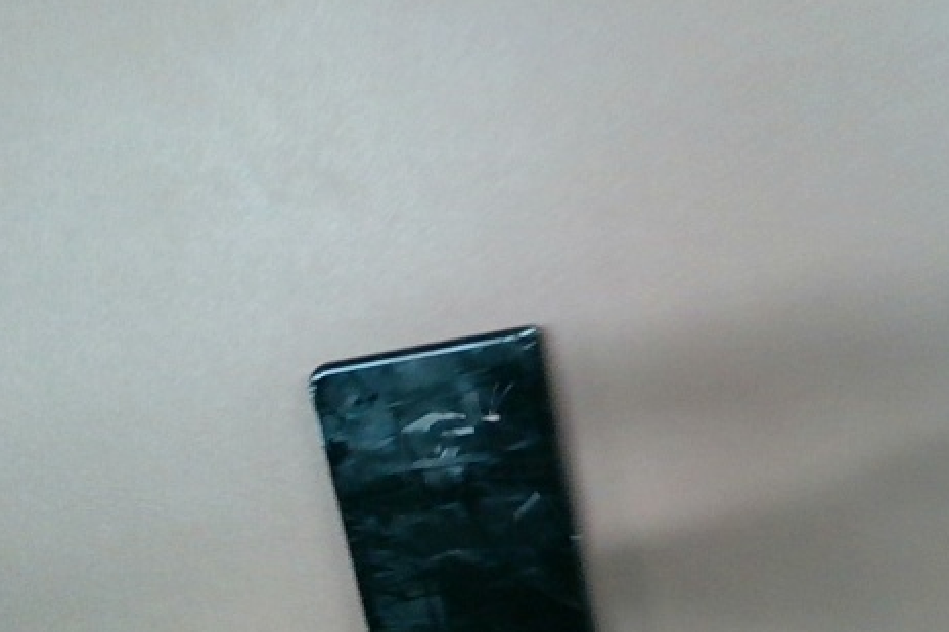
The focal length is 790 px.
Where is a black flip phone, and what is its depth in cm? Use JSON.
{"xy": [438, 432], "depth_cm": 24.0}
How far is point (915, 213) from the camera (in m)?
0.24
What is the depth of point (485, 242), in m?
0.24
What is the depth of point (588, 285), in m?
0.24
